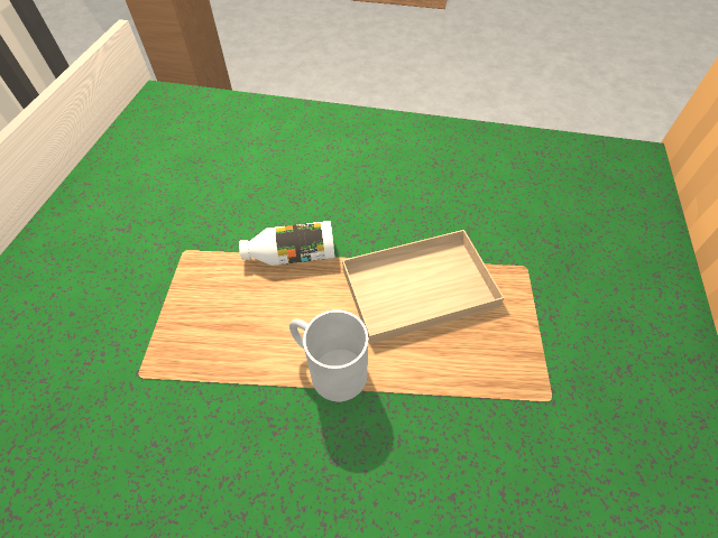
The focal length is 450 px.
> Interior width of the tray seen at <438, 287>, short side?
5 inches
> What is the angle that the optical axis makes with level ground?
54 deg
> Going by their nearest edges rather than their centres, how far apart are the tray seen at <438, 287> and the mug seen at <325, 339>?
1 inch
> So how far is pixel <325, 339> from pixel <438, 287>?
8 inches
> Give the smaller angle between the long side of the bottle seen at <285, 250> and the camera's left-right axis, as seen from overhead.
9 deg
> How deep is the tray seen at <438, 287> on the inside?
1 inch
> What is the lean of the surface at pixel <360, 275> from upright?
90 deg
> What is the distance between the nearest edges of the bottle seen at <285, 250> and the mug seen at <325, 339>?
5 inches
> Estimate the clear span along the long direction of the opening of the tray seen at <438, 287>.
8 inches
